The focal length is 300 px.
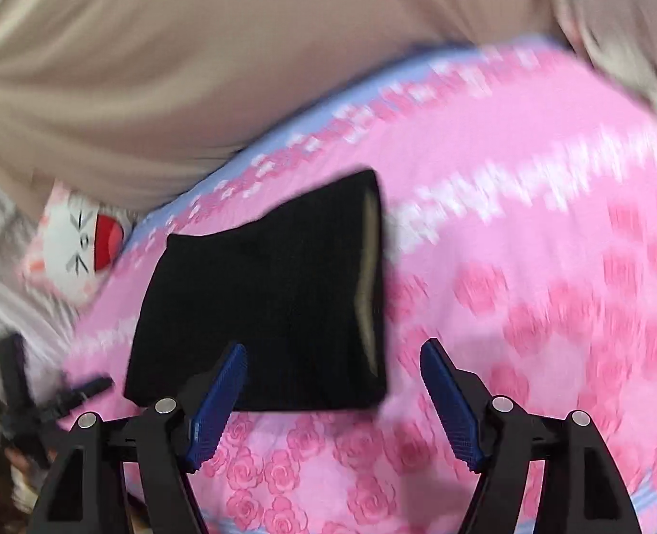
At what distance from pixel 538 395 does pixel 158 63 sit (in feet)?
2.08

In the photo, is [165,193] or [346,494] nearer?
[346,494]

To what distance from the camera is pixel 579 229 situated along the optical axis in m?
0.15

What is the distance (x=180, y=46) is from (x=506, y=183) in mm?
510

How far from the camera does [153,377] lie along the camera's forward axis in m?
0.26

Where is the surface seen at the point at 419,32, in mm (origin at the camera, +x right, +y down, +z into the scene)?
(154, -407, 372)

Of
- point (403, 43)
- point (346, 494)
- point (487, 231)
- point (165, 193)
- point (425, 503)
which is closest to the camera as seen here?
point (425, 503)

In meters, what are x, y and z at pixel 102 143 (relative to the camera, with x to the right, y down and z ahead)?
(-0.543, -0.296, 0.504)

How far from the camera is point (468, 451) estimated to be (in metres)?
0.06

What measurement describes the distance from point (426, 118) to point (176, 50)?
416 mm

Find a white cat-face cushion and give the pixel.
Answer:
(77,240)

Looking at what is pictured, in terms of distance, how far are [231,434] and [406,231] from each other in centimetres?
22.9

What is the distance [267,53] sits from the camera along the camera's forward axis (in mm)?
379

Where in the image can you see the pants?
(264, 302)

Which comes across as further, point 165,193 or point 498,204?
point 165,193

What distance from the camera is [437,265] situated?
20.7 cm

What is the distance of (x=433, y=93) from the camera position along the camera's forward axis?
0.36m

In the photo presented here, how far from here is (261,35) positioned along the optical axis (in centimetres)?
34.7

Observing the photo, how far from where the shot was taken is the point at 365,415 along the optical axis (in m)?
0.17
